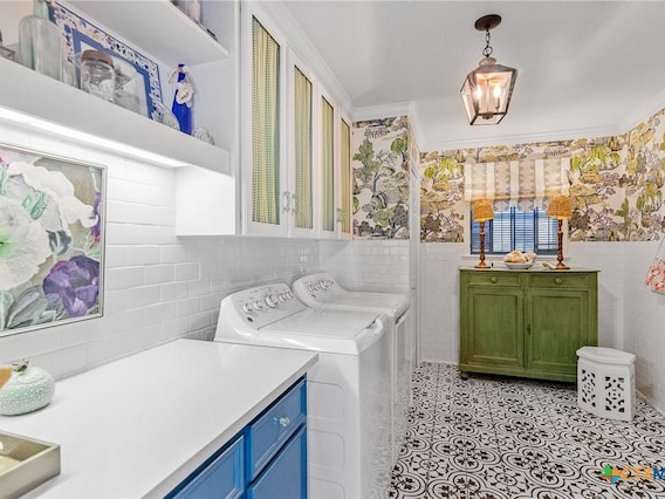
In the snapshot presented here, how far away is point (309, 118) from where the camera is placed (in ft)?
7.33

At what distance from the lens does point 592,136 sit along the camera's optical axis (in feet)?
12.3

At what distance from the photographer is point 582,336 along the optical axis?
3271 millimetres

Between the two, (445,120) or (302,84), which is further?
(445,120)

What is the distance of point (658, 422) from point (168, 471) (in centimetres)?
344

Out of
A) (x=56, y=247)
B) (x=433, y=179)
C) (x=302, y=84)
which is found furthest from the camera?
(x=433, y=179)

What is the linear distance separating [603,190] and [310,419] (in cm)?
372

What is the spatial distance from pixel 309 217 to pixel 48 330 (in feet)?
4.57

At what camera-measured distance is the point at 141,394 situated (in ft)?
3.30

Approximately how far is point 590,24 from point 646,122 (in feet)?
5.94

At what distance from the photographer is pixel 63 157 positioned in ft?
3.74

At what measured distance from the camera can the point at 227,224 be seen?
148 centimetres

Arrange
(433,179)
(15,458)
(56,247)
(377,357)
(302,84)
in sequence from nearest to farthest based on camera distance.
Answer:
(15,458), (56,247), (377,357), (302,84), (433,179)

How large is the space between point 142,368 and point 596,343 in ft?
11.3

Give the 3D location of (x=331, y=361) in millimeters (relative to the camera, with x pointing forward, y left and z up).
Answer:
(1449, 3, -421)

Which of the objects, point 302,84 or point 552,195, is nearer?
point 302,84

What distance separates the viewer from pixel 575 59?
2.37 meters

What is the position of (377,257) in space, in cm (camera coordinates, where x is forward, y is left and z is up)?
(318, -37, -6)

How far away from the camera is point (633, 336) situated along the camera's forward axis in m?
3.45

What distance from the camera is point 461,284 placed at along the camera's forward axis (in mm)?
3592

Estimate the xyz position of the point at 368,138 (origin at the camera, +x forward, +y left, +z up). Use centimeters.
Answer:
(319, -29, 91)

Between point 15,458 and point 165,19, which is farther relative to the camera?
point 165,19

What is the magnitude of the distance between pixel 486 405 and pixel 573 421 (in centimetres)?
57
